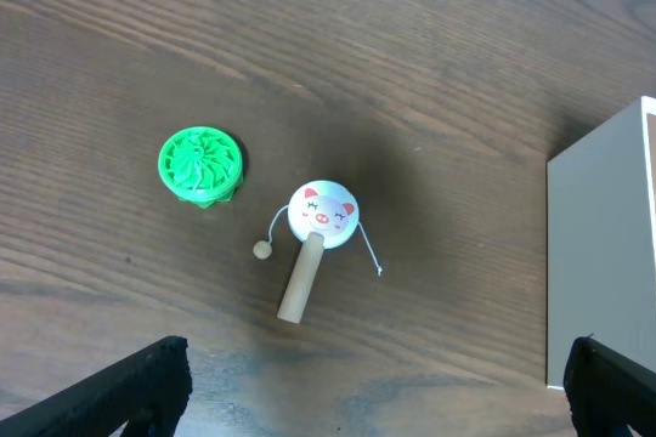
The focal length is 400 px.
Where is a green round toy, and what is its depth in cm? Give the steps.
Pixel: (201, 157)
Opposite edges: (172, 135), (231, 195)
Size in pixels = √((231 - 172)² + (195 - 135)²) = 84 px
Real size ≈ 5.4 cm
Depth = focal length · real size / size in pixels = 400 · 5.4 / 84 = 25.7 cm
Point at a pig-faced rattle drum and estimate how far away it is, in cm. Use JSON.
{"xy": [322, 206], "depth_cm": 27.9}
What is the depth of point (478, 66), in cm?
36.6
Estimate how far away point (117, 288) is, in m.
0.24
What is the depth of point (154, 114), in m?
0.28
